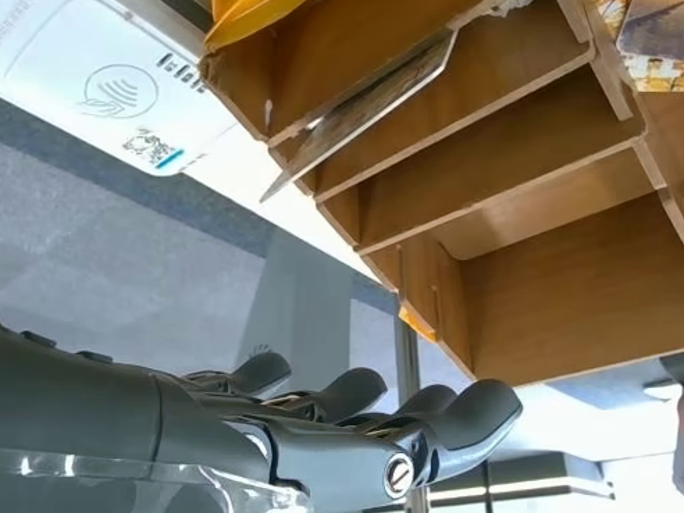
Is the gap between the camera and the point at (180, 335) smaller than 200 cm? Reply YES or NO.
NO.
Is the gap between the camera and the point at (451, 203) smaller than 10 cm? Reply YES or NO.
NO.
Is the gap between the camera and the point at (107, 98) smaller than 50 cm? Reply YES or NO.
YES.
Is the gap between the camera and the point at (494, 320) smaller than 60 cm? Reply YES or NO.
YES.
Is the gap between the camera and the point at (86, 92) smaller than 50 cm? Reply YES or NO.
YES.
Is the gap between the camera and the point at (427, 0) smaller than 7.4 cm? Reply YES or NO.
NO.
